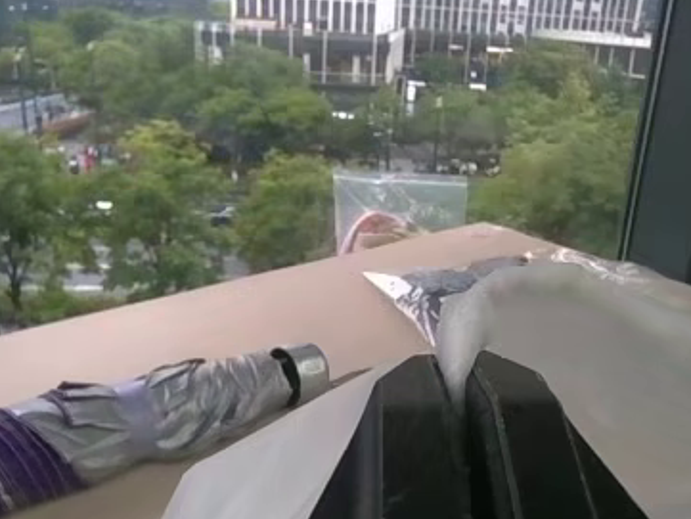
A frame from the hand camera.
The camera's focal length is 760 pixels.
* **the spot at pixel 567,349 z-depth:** 4.3 in
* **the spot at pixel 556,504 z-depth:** 2.5 in
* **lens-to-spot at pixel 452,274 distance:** 22.9 in
